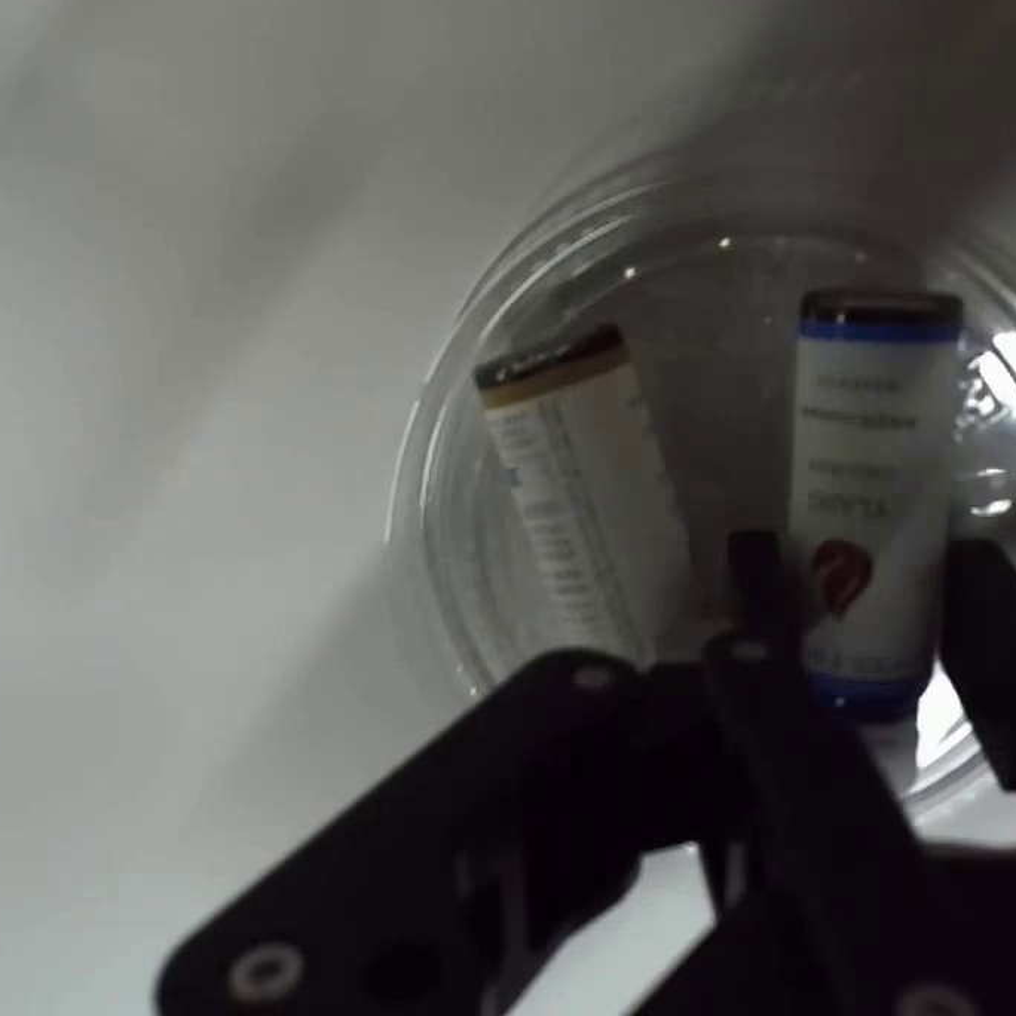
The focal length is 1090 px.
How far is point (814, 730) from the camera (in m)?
0.104
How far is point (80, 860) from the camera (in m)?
0.213
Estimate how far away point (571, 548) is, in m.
0.168
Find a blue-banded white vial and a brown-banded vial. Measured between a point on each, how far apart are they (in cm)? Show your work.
Blue-banded white vial: pixel (875, 437), depth ≈ 14.7 cm
Brown-banded vial: pixel (585, 489), depth ≈ 16.4 cm
Difference across the image ≈ 4.1 cm
Depth difference = 16.4 − 14.7 = 1.7 cm
Total distance = √(difference across the image² + depth difference²) = √(4.1² + 1.7²) = 4.4 cm
